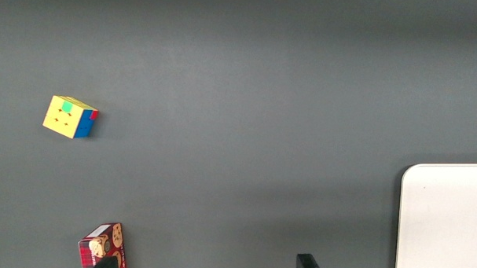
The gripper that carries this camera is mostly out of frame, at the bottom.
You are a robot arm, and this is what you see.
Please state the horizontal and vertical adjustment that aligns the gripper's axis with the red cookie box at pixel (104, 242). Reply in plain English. The sideways and vertical offset from the gripper's axis to the red cookie box at pixel (104, 242) is 20.1 centimetres to the left and 15.3 centimetres down.
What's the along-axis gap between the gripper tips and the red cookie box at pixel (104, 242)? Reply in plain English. Moving straight along its axis, the tool tip reaches the level of the red cookie box at pixel (104, 242) after 34.5 centimetres.
